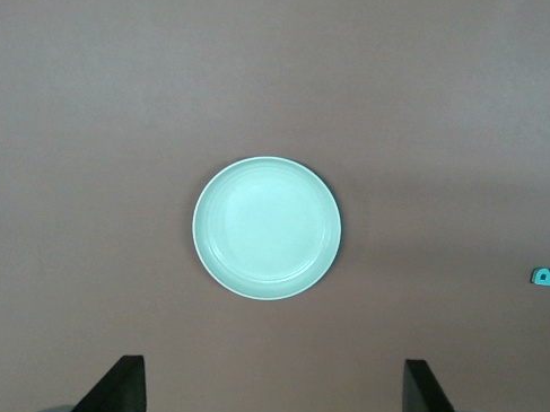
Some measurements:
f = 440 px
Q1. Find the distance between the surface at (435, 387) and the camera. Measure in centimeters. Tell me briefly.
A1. Relative to the camera, the surface at (435, 387) sits at a depth of 12.5 centimeters.

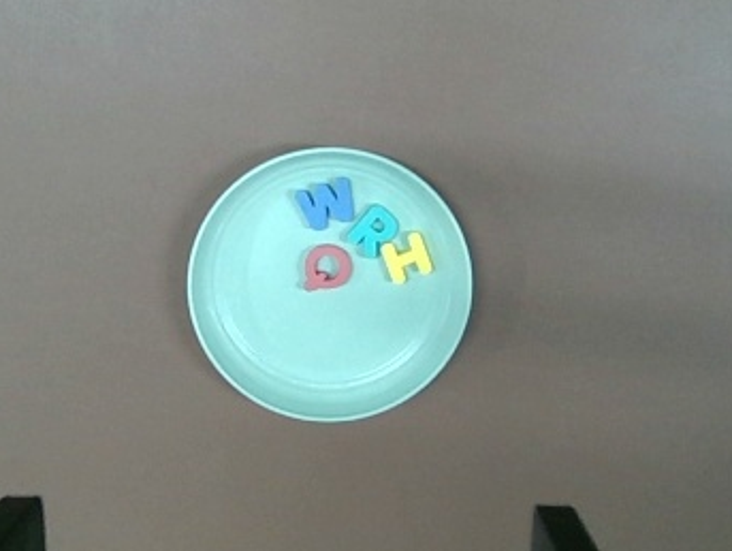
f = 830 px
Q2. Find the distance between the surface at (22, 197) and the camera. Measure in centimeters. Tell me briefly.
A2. Relative to the camera, the surface at (22, 197) sits at a depth of 57.4 centimeters.

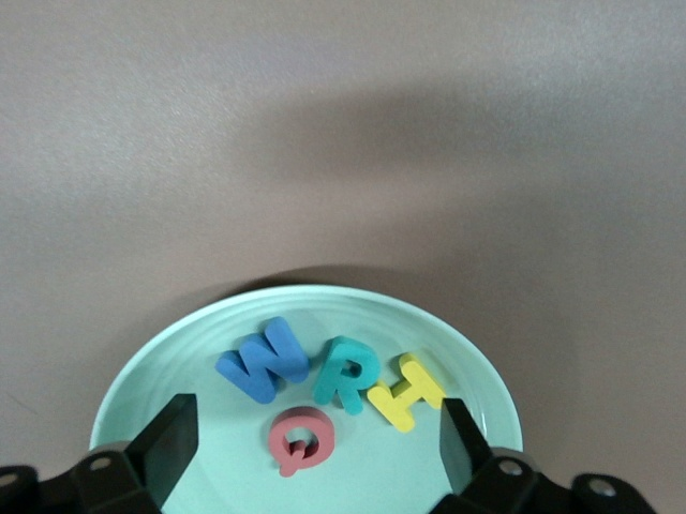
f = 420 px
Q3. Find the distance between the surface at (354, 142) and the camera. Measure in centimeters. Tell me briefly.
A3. Relative to the camera, the surface at (354, 142) sits at a depth of 17.5 centimeters.

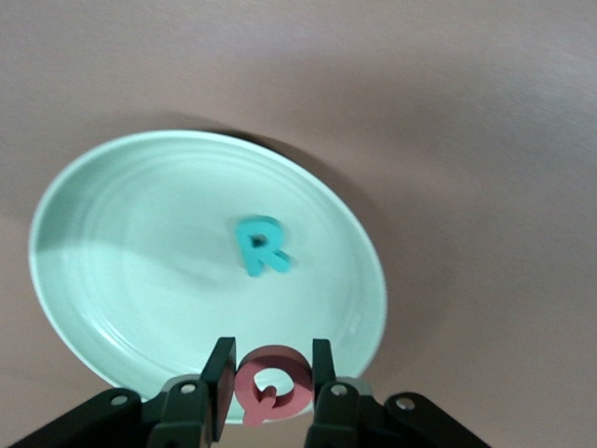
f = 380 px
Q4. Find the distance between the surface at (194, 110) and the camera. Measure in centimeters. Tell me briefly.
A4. Relative to the camera, the surface at (194, 110) sits at a depth of 19.1 centimeters.

